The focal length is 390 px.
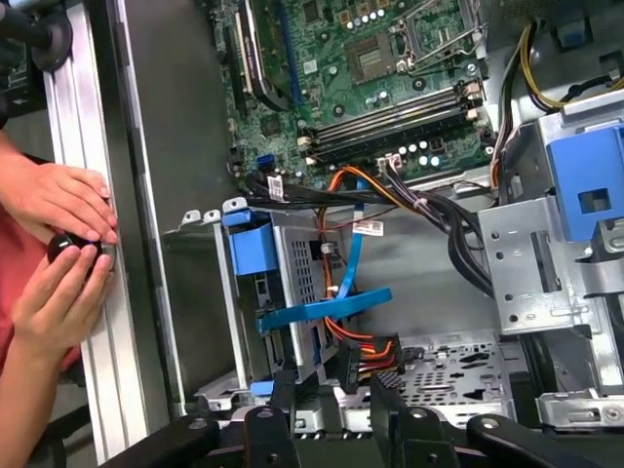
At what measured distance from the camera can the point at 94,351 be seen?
515mm

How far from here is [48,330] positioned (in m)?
0.453

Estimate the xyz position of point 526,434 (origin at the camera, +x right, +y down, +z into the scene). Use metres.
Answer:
(0.057, 0.052, 0.101)

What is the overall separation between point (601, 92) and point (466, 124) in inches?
3.96

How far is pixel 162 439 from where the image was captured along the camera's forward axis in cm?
9.9

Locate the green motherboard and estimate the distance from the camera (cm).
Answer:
(390,69), 34.9 cm

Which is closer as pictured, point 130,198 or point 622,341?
point 622,341

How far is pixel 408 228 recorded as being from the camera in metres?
0.363

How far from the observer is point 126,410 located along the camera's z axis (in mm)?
492

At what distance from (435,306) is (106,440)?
1.512ft

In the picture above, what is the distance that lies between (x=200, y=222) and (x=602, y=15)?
0.346 meters

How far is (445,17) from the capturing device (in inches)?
13.14

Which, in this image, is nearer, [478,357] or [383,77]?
[478,357]

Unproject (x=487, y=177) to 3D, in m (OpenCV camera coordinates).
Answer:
(0.150, -0.052, 0.327)

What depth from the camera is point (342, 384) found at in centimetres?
19.6

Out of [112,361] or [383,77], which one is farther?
[112,361]

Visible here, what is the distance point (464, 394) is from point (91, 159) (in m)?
0.524

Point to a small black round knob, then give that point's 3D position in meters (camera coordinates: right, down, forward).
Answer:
(73,246), at (-0.282, 0.008, 0.456)

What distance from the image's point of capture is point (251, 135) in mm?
405
